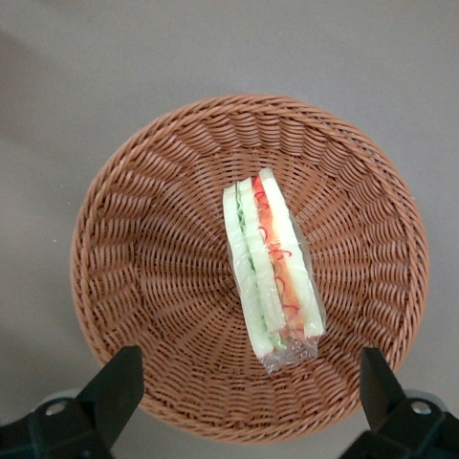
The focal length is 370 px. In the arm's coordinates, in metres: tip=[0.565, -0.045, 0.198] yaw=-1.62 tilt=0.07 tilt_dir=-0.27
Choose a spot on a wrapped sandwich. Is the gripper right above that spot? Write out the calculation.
Wrapped sandwich: at (269, 264)
Where the gripper would land: (260, 304)
Offset right in the picture ~ 0.006 m
Offset up in the picture ~ 0.023 m
Picture right, in the arm's axes = (cos(yaw), sin(yaw)) = (cos(-1.62), sin(-1.62)) = (-0.049, -0.999)
Picture up, in the arm's axes = (-sin(yaw), cos(yaw)) = (0.999, -0.049)
Move = offset right * picture right + offset up * picture up = 0.006 * (-0.049, -0.999) + 0.023 * (0.999, -0.049) = (0.023, -0.007) m
Target = tip + move = (0.565, -0.045) + (0.023, -0.007) = (0.588, -0.052) m
Length of the move = sqrt(0.023**2 + (-0.007)**2) = 0.024 m
Lined up (within 0.02 m)? 0.024 >= 0.02, so no
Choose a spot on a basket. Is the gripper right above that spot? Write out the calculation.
Basket: at (146, 258)
Where the gripper would land: (260, 304)
Offset right in the picture ~ -0.108 m
Offset up in the picture ~ 0.015 m
Picture right, in the arm's axes = (cos(yaw), sin(yaw)) = (cos(-1.62), sin(-1.62)) = (-0.049, -0.999)
Picture up, in the arm's axes = (-sin(yaw), cos(yaw)) = (0.999, -0.049)
Move = offset right * picture right + offset up * picture up = -0.108 * (-0.049, -0.999) + 0.015 * (0.999, -0.049) = (0.020, 0.107) m
Target = tip + move = (0.565, -0.045) + (0.020, 0.107) = (0.585, 0.062) m
Length of the move = sqrt(0.020**2 + 0.107**2) = 0.109 m
Lined up (within 0.02 m)? 0.109 >= 0.02, so no
